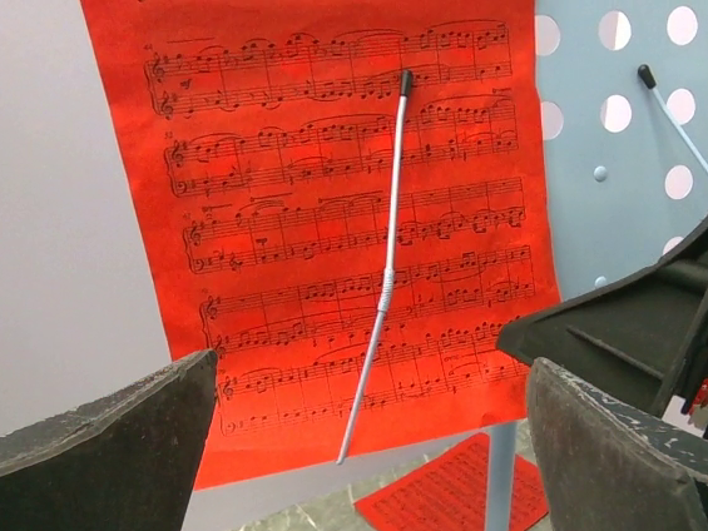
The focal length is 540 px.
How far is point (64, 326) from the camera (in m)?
0.622
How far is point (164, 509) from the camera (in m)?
0.116
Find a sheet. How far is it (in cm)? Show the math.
Position in the image: (251, 85)
Edges: (144, 243), (542, 156)
Size in pixels = √((542 - 144)² + (243 - 156)²) = 407 px
True size ≈ 20.5 cm
Distance = focal length × true size / size in pixels = 540 × 20.5 / 407 = 27.2 cm
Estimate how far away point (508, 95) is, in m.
0.277
